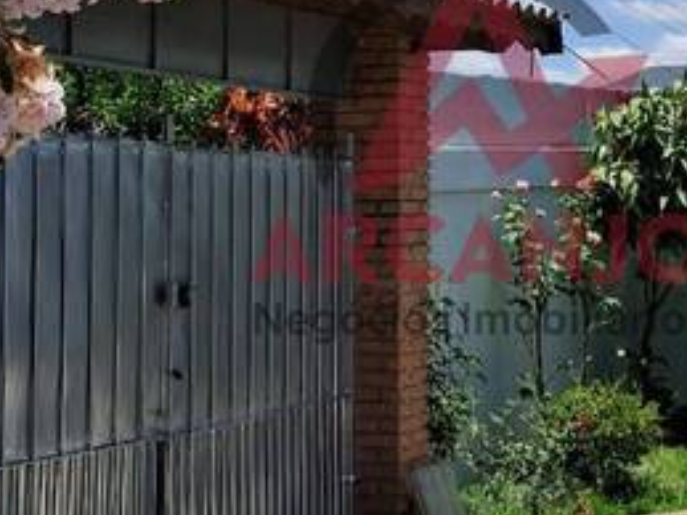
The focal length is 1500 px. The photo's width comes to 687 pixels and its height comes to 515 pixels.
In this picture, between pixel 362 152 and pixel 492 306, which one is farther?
pixel 492 306

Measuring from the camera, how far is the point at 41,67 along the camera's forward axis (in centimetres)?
261

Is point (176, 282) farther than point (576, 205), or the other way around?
point (576, 205)

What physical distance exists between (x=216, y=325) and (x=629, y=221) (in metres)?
5.21

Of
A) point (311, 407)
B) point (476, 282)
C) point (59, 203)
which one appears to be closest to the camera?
point (59, 203)

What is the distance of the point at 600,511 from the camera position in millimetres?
8628

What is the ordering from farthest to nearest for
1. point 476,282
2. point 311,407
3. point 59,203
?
1. point 476,282
2. point 311,407
3. point 59,203

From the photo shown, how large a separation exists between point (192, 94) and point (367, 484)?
2.28 m

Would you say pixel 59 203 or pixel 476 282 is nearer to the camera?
pixel 59 203

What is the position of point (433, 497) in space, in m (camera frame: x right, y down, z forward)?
(0.46, 1.21, 7.71)

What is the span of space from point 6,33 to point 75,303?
3.37m

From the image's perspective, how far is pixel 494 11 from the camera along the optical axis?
703cm

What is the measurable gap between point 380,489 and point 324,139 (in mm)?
1800

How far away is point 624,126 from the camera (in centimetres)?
1119

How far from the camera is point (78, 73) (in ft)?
23.3

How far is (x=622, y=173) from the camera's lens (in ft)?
36.0

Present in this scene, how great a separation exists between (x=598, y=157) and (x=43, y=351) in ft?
21.1

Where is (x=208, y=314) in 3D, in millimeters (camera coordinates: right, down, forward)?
(-583, 244, 6644)

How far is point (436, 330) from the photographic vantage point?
8401mm

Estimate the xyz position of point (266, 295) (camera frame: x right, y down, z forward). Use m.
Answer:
(-0.35, 0.18, 7.06)

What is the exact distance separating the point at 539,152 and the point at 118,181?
5.84 metres

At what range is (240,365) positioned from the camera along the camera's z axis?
22.6ft

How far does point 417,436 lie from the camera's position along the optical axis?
7.89 metres
